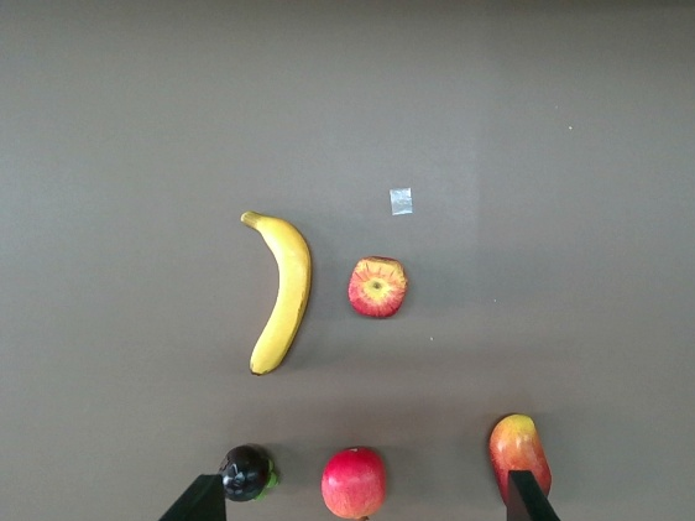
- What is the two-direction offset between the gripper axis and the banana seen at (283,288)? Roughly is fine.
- Left by 12cm and up by 4cm.
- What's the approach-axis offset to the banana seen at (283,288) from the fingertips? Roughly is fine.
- 39cm.
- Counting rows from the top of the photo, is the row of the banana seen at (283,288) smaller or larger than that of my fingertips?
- Smaller.
